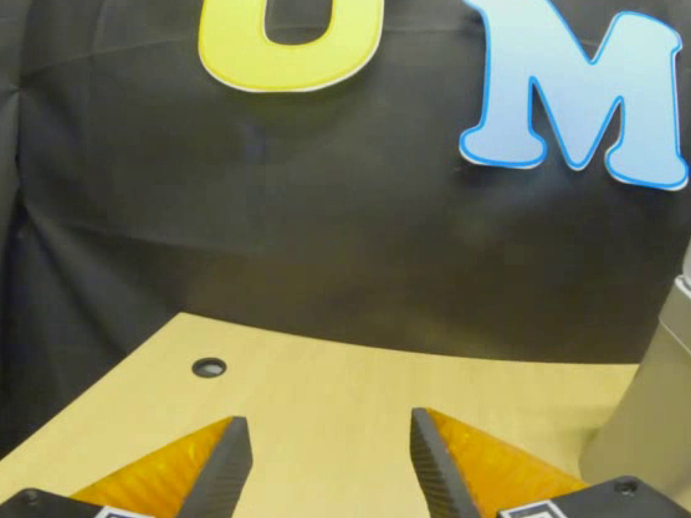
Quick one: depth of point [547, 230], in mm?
563 mm
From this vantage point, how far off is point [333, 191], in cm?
59 cm
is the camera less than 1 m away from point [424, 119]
yes
